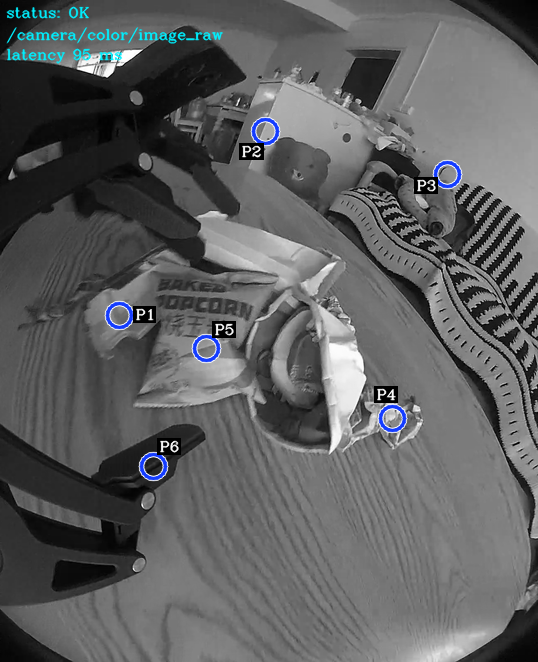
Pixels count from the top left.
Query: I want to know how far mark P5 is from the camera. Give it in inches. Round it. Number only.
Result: 5
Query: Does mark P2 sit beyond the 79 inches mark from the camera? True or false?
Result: false
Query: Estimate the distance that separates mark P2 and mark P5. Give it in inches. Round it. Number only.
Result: 54
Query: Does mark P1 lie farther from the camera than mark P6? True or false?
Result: true
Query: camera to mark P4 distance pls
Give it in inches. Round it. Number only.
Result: 6
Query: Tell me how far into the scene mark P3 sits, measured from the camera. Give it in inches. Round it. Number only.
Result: 38
